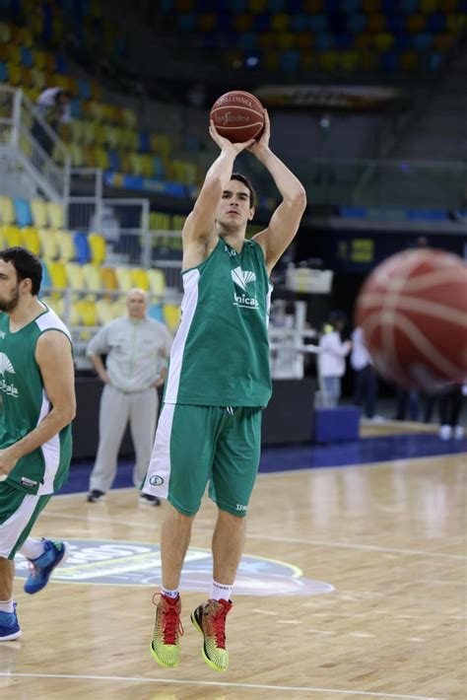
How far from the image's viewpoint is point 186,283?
5.34 metres

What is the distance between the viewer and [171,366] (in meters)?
5.36

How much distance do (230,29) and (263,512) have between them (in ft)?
61.3

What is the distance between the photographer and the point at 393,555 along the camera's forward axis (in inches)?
349

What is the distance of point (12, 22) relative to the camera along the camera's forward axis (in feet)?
70.1

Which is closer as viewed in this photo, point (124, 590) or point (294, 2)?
point (124, 590)

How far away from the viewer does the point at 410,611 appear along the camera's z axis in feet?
23.0

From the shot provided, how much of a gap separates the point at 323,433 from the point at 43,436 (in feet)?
38.9

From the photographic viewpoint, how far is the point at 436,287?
181 inches

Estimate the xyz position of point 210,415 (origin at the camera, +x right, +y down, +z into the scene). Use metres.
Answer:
(-0.10, 0.27, 5.28)

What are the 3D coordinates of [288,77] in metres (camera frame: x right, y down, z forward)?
(1.12, -5.56, 25.95)

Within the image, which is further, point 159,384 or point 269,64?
point 269,64

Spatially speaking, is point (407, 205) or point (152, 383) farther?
point (407, 205)

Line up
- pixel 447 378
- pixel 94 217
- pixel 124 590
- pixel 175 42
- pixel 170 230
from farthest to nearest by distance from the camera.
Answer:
pixel 175 42 > pixel 170 230 > pixel 94 217 > pixel 124 590 > pixel 447 378

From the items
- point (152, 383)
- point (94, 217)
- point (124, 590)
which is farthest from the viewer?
point (94, 217)

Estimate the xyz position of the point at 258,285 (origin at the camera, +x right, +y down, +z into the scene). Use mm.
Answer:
(107, -276, 5430)

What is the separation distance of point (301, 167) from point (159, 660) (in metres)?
18.8

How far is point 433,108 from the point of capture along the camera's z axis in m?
26.1

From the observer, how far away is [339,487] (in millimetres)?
12734

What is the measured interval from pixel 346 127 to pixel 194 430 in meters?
20.9

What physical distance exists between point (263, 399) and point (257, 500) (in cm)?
626

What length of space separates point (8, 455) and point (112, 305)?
401 inches

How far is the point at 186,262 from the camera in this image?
210 inches
